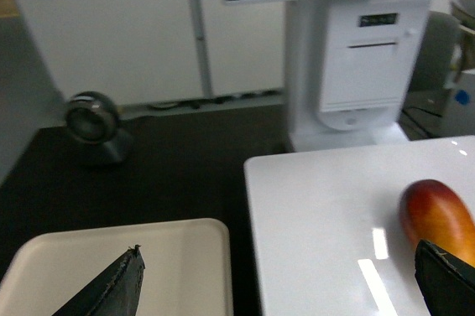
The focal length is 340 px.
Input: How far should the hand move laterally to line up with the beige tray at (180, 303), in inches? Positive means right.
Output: -3.5
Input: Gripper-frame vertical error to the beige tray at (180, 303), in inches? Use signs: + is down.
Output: 10.9
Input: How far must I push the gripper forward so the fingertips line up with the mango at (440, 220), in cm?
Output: 17.8
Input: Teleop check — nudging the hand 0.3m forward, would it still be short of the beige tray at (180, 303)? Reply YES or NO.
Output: NO.
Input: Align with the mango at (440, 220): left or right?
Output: right
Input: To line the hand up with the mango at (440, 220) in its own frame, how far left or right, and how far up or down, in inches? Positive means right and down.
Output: [6.9, 5.0]
